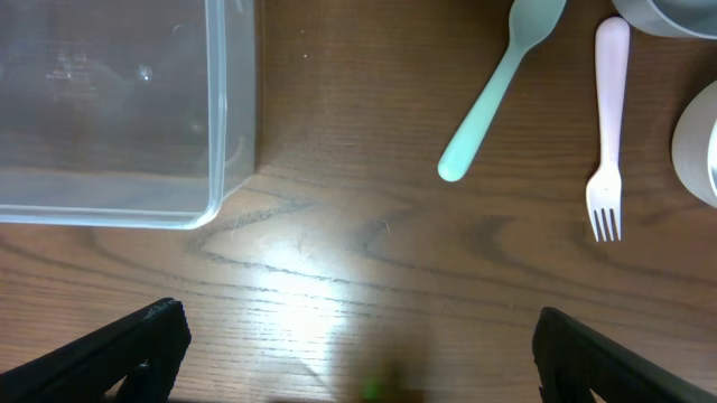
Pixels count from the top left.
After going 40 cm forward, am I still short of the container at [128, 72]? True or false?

false

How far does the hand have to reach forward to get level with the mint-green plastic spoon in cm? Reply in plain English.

The along-axis distance from the fingertips to the mint-green plastic spoon works out to 20.7 cm.

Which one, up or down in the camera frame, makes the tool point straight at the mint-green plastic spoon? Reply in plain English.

Judging by the wrist camera, the tool tip reaches alignment with the mint-green plastic spoon by moving up.

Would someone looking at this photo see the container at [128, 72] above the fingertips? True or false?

True.

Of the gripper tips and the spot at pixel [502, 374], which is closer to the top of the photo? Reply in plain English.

The gripper tips are closer to the top edge than the spot at pixel [502, 374].

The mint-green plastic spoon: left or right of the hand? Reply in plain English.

The mint-green plastic spoon is positioned to the gripper's right.

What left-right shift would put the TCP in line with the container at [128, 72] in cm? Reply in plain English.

The sideways correction needed to align the end effector with the container at [128, 72] is 17.6 cm to the left.

